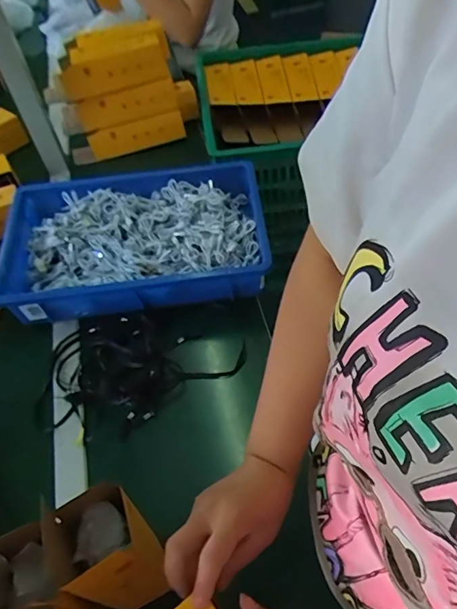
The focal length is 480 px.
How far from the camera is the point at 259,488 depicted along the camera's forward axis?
0.393m

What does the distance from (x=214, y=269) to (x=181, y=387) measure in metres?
0.201

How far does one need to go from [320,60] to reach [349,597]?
128.8 cm

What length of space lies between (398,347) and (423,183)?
70mm

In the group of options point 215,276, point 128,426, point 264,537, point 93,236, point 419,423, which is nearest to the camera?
point 419,423

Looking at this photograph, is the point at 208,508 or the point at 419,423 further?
the point at 208,508

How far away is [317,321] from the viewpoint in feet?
1.400

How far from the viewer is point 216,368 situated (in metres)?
0.756

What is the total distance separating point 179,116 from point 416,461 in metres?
1.083

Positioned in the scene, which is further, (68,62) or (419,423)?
(68,62)

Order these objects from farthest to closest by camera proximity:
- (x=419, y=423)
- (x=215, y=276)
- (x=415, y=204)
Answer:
(x=215, y=276) > (x=415, y=204) > (x=419, y=423)

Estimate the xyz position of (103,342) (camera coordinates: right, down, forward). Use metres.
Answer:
(-0.191, 0.064, 0.763)

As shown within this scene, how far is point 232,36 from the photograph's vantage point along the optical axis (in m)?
1.643

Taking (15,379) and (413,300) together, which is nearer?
(413,300)

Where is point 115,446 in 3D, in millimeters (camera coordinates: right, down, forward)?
(-155, 198, 653)

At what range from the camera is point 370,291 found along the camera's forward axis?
0.209 m

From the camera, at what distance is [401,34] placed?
0.812 feet

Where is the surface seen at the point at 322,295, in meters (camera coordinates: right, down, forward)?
(0.085, -0.007, 0.425)

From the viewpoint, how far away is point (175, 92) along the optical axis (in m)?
1.145

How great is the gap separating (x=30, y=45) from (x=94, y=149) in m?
0.792

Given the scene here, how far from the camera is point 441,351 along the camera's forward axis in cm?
18.4

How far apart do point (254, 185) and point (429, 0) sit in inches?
27.23

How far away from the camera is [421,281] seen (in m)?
0.191
